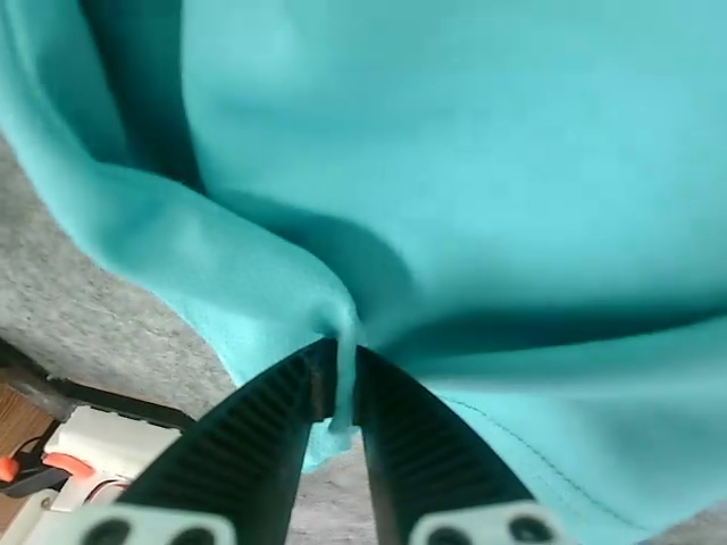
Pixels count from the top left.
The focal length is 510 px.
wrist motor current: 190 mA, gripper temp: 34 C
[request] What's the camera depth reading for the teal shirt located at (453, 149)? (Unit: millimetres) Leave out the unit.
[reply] 96
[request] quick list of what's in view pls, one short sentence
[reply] There's a teal cloth, a grey textured surface, a black two-fingered gripper, and some white, black and orange equipment at the lower left.
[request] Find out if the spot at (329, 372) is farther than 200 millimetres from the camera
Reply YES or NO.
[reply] NO
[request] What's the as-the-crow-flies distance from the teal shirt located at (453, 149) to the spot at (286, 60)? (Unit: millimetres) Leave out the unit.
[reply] 34
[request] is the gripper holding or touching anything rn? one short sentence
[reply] Yes, it's pinching a fold of teal fabric between its two fingertips.
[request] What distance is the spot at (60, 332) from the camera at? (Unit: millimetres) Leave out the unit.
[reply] 192
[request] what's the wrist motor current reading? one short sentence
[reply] The wrist motor current is 190 mA.
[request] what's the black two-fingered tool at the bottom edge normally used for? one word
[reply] Gripping
